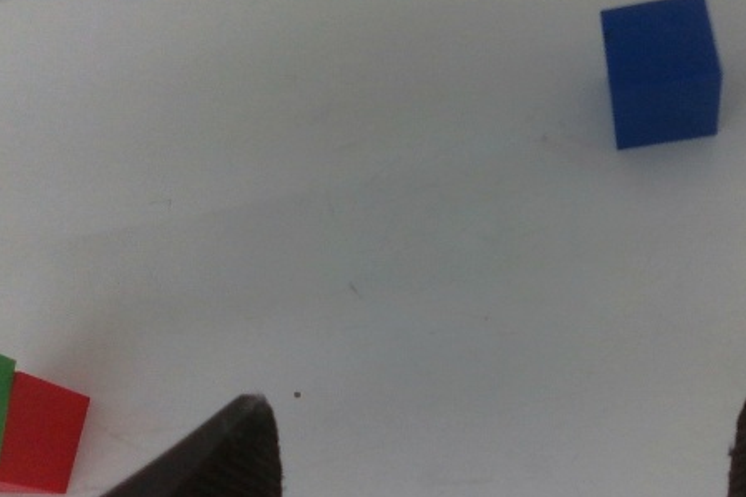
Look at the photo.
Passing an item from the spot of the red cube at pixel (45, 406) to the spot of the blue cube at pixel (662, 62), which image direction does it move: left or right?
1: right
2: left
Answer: 1
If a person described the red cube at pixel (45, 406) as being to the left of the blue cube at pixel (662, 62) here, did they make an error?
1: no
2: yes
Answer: 1
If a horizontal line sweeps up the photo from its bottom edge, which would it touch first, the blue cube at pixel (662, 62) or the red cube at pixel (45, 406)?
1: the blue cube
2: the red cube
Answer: 2
